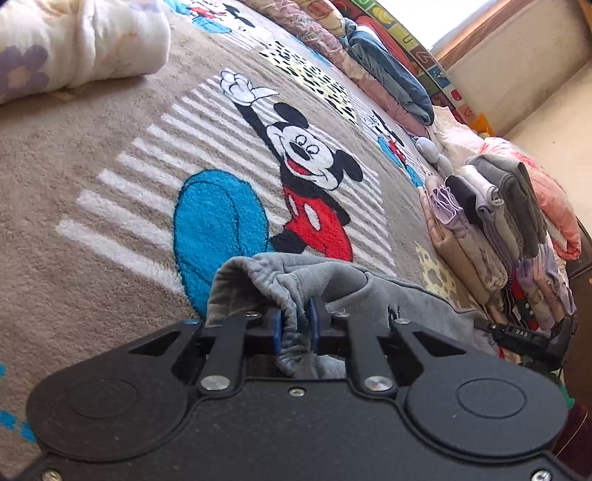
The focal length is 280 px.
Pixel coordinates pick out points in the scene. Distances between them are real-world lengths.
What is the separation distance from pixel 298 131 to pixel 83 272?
1.003ft

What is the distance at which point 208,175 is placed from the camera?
199 mm

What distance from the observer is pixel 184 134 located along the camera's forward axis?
0.205 m

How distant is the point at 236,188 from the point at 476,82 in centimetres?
191.0

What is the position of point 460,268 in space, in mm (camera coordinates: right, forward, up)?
(319, 469, -58)

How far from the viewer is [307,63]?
65.6 centimetres

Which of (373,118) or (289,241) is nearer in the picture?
(289,241)

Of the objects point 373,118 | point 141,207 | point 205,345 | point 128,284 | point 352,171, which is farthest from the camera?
point 373,118

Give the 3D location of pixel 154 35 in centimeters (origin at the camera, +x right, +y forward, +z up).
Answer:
(-12.7, 17.1, 18.0)

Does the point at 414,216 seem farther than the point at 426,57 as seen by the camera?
No

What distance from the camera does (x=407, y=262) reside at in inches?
13.60

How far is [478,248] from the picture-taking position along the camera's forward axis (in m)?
0.453

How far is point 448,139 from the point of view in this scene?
1.160 m

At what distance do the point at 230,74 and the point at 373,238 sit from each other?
288mm

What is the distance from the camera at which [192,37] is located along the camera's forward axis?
32.7cm

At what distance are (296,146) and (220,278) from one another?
22.5 cm

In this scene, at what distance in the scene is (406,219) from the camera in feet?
1.399

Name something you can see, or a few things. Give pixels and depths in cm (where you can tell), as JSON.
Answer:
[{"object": "floral quilt", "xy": [74, 40]}, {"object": "cartoon-mouse blanket", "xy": [110, 177], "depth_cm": 14.1}, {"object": "grey fleece garment", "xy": [289, 281], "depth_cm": 13.8}]
